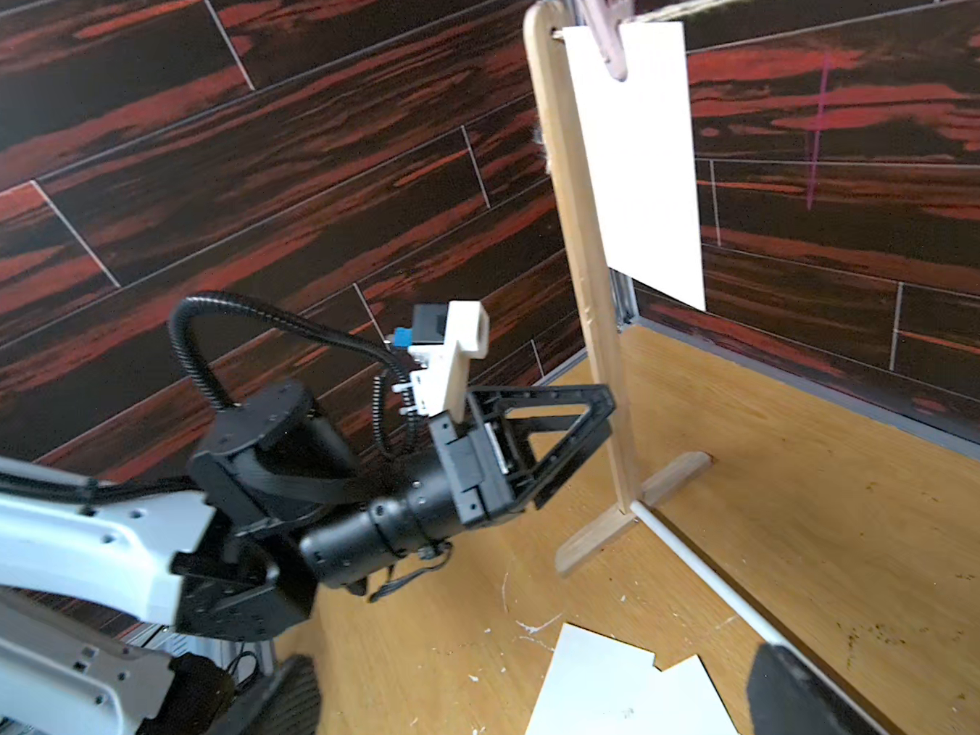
Along the tool axis, the clothespin @ 606,6 sits beyond the tool tip by 24.1 centimetres.
To face the clothespin @ 606,6 head-on, the hand should translate 3.8 centimetres to the right and 14.4 centimetres up.
